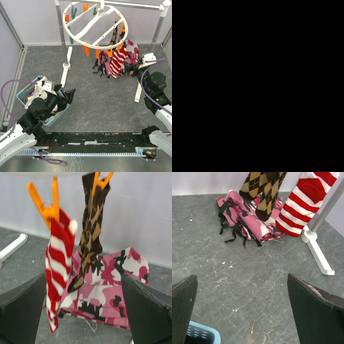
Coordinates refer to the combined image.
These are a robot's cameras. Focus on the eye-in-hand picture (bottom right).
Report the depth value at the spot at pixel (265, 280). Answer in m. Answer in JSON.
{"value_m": 0.456}
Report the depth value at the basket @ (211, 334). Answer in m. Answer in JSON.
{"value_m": 0.253}
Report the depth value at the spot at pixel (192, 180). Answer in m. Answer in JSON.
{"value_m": 0.588}
